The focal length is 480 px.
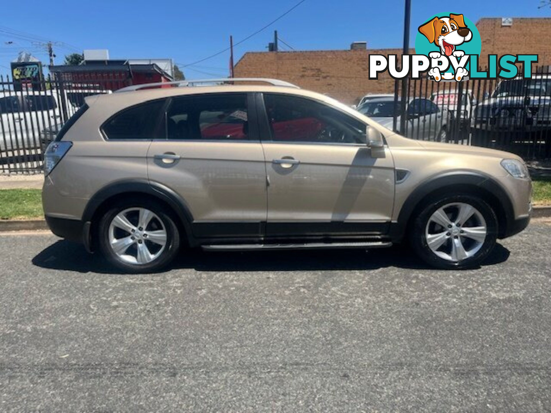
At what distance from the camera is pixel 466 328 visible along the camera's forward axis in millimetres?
3516

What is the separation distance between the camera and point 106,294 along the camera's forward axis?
420cm

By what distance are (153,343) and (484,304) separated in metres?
2.62

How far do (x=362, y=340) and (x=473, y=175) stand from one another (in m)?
2.02

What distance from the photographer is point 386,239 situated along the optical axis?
4562 millimetres

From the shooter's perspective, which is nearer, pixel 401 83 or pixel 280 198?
pixel 280 198

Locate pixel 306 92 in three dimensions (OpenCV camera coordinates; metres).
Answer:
(0.29, -1.09, 4.59)

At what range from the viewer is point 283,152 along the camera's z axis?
4.39 meters

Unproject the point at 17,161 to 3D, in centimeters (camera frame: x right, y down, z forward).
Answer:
(-638, -110, 1184)

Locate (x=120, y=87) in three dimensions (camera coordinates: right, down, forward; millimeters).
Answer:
(-4638, -3552, 14328)

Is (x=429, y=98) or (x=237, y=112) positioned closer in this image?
(x=237, y=112)

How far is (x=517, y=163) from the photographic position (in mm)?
4648

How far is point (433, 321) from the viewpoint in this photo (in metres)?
3.64

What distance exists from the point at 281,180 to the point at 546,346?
7.97 feet

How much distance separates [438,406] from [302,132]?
105 inches

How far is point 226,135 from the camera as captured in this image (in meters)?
4.50

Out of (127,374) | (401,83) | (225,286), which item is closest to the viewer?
(127,374)

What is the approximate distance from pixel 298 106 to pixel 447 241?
1.93m

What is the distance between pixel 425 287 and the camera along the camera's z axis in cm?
425

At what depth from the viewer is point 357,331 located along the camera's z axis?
11.5 ft

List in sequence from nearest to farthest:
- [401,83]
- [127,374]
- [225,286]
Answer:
1. [127,374]
2. [225,286]
3. [401,83]

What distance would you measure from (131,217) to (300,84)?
1253 inches

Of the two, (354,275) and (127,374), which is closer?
(127,374)
